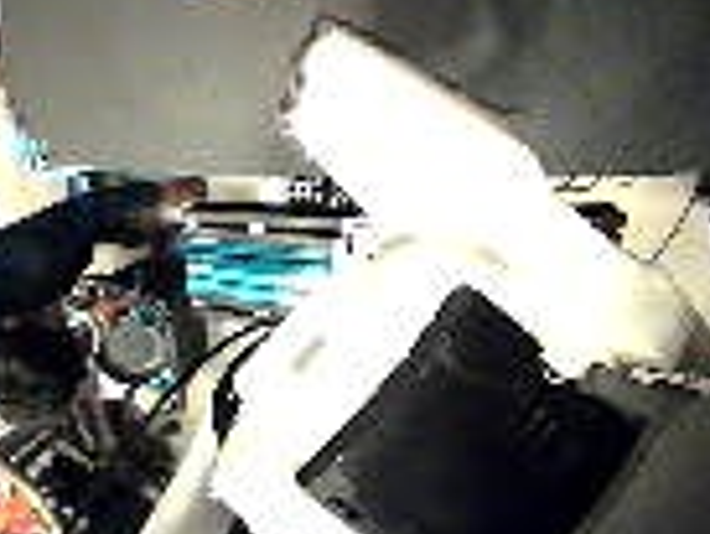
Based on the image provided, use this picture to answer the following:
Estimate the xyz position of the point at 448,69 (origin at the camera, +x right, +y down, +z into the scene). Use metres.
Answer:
(0.095, -0.170, 0.346)

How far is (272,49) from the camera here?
352mm

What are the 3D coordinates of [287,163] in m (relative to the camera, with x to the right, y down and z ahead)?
(-0.067, -0.105, 0.403)

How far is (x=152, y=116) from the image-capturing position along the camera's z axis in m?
0.396

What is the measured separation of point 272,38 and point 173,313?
3.513ft

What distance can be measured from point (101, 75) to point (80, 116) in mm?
69

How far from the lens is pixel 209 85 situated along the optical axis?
374mm

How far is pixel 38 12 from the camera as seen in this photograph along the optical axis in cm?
34.8

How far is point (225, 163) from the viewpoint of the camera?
410 millimetres

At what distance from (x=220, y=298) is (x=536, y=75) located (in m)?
0.495

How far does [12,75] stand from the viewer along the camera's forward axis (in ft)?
1.289

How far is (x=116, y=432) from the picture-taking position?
1.642m

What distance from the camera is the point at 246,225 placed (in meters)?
0.541

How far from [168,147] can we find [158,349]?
3.252 feet

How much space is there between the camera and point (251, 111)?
38.2 centimetres

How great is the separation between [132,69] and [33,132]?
217mm

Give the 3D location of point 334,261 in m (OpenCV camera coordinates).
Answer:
(-0.026, -0.006, 0.537)

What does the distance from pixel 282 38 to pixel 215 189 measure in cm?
100.1
